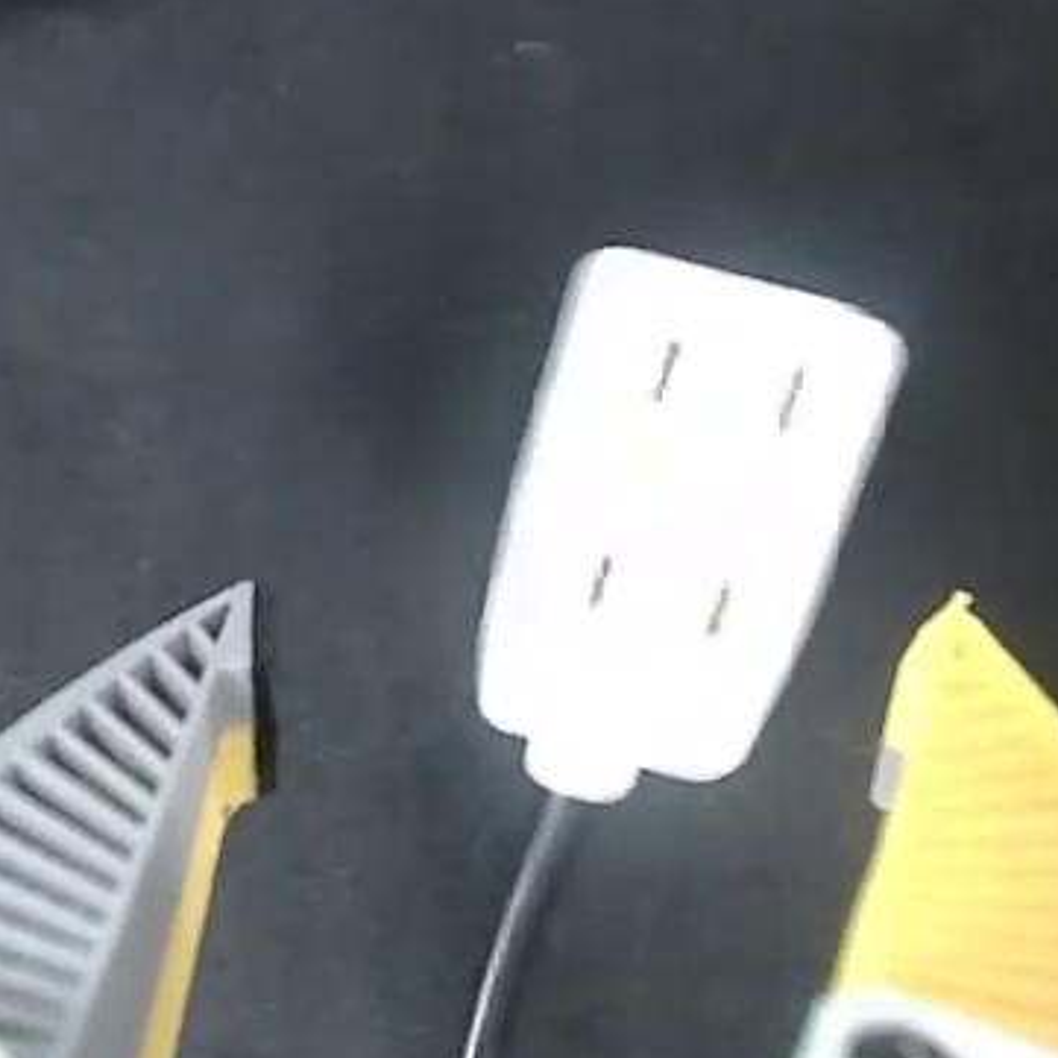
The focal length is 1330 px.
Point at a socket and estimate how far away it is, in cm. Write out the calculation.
Location: (684, 529)
Opposite edges: (594, 800), (750, 278)
Apparent size = √((750 - 594)² + (800 - 278)²) = 545 px
Physical size ≈ 6.0 cm
Depth = focal length · physical size / apparent size = 1330 · 6.0 / 545 = 14.6 cm
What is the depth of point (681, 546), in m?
0.14
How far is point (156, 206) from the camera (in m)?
0.14
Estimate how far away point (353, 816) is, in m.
0.15
